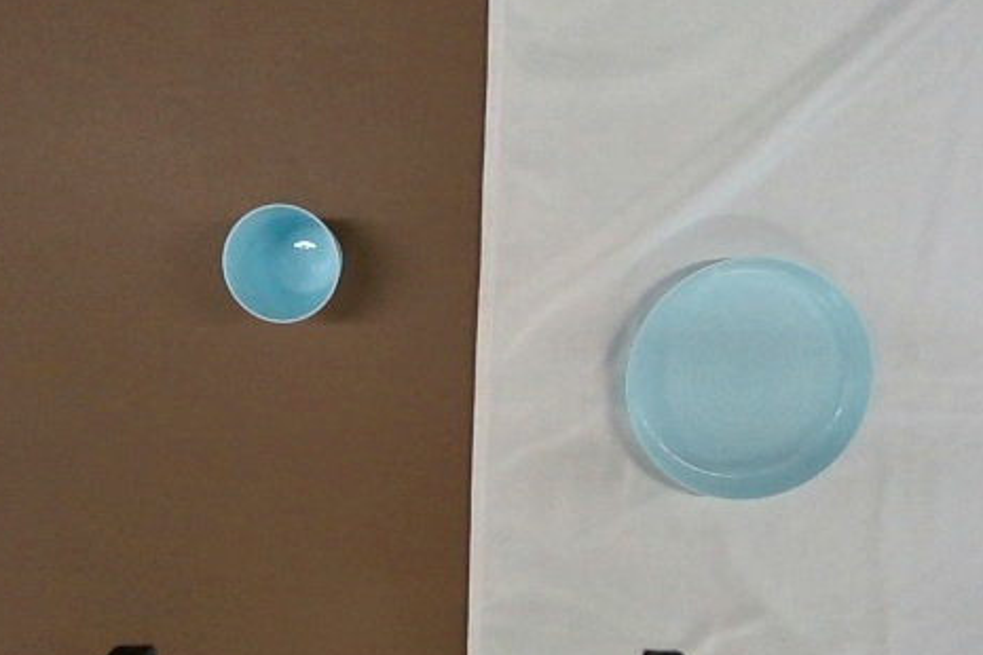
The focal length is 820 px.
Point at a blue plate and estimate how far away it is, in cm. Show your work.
Position in the image: (751, 358)
Edges: (626, 378), (872, 378)
Apparent size = 872 - 626 = 246 px
Real size ≈ 18.7 cm
Distance from the camera = focal length * real size / apparent size = 820 * 18.7 / 246 = 62.3 cm
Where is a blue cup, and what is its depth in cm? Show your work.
Position in the image: (282, 256)
Edges: (239, 220), (325, 305)
Apparent size = sqrt((325 - 239)^2 + (305 - 220)^2) = 121 px
Real size ≈ 8.5 cm
Distance from the camera = focal length * real size / apparent size = 820 * 8.5 / 121 = 57.6 cm
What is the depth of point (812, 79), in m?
0.586
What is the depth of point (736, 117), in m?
0.591
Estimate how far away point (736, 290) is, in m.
0.609
